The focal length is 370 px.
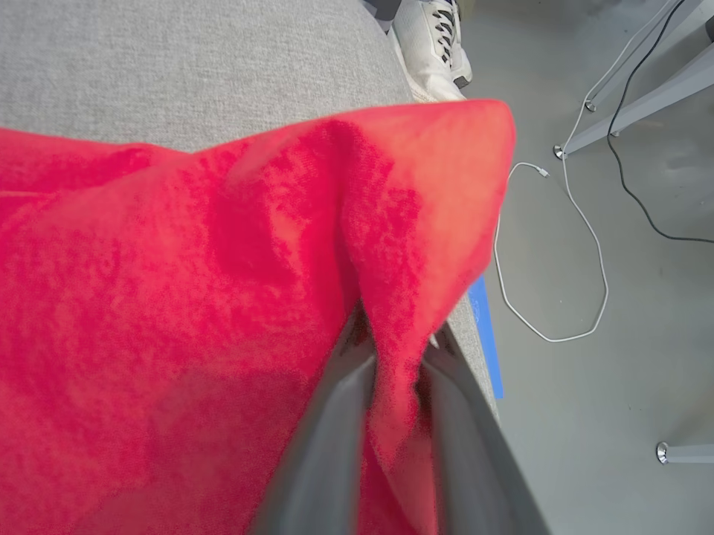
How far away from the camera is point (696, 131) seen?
110.4 cm

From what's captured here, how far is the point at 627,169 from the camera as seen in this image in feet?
3.18

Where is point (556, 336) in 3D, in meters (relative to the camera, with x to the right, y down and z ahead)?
(0.428, 0.150, 0.757)

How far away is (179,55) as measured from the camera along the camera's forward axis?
19.5 cm

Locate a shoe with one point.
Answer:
(433, 37)

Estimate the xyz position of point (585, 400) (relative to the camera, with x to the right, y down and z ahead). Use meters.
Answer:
(0.483, 0.282, 0.737)

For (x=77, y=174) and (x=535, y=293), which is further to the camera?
(x=535, y=293)

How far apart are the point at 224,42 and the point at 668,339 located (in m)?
1.12

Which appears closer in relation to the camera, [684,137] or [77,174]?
[77,174]

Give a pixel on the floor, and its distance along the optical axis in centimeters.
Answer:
(651,260), 90.9 centimeters

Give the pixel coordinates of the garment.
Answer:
[132,296]

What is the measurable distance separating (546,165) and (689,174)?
56.9cm

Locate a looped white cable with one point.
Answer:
(550, 339)

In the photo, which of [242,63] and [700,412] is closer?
[242,63]

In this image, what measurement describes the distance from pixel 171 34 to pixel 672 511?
114.0 cm

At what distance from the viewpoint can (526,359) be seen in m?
0.71

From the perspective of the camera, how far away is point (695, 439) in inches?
30.56

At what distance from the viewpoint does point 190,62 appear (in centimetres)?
19.5

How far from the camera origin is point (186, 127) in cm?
18.1

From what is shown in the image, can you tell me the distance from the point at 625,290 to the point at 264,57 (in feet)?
3.19

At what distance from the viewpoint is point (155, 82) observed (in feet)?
0.60
